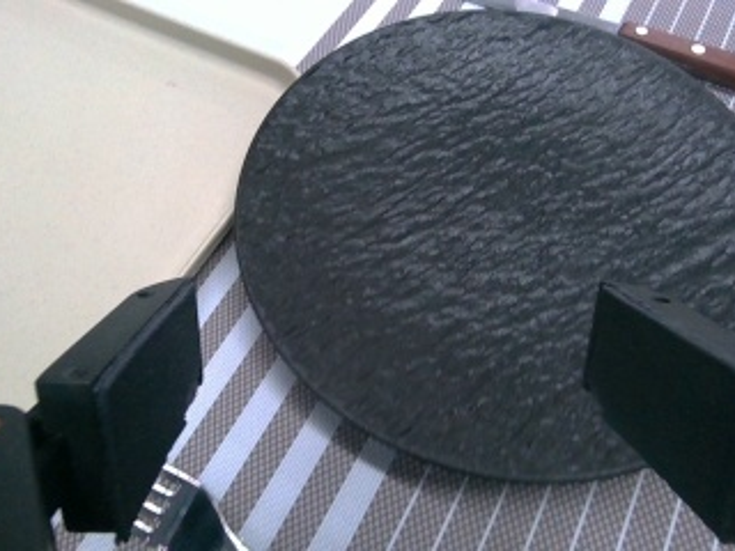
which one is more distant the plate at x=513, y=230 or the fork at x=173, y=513 plate
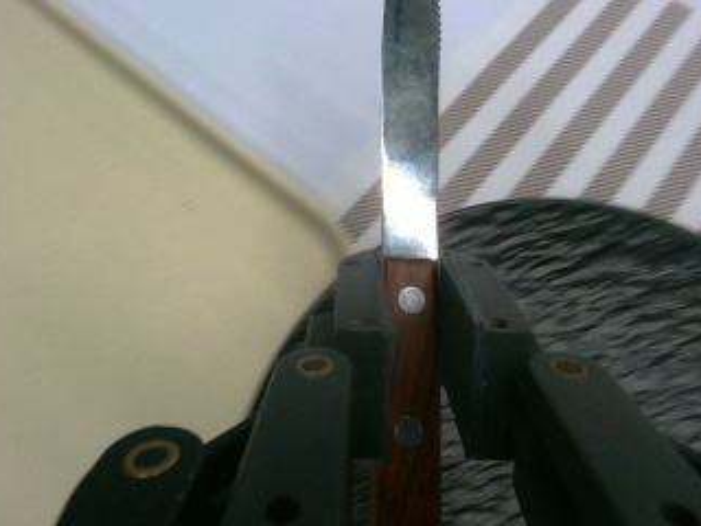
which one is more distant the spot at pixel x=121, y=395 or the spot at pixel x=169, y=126 spot at pixel x=169, y=126
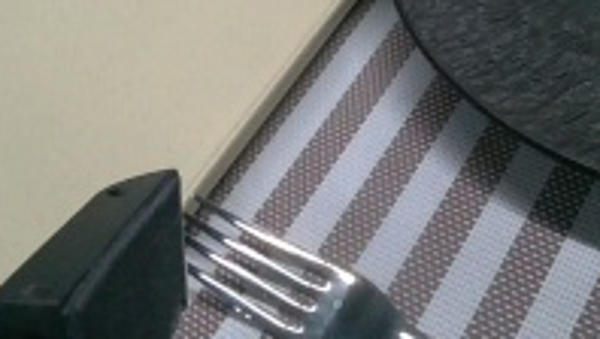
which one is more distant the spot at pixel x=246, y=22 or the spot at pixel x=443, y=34 spot at pixel x=246, y=22
